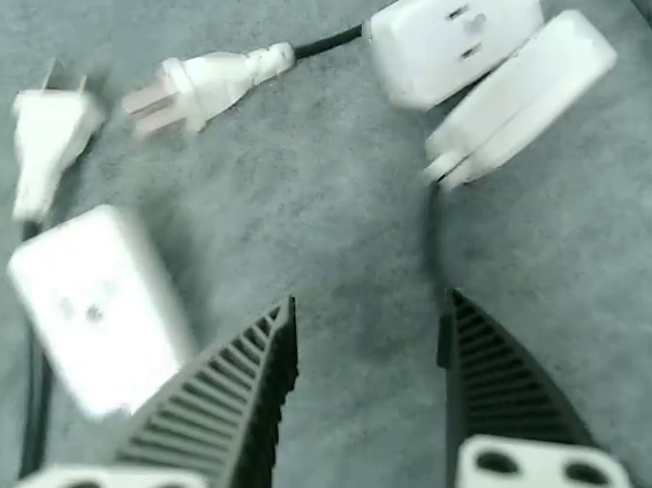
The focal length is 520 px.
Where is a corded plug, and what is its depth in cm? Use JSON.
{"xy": [209, 83], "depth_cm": 15.8}
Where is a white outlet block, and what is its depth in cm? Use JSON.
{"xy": [456, 23], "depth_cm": 15.2}
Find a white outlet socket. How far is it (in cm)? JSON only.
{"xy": [92, 304], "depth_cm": 13.7}
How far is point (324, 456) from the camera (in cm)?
14.9
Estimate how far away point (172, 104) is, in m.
0.16
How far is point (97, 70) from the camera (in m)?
0.18
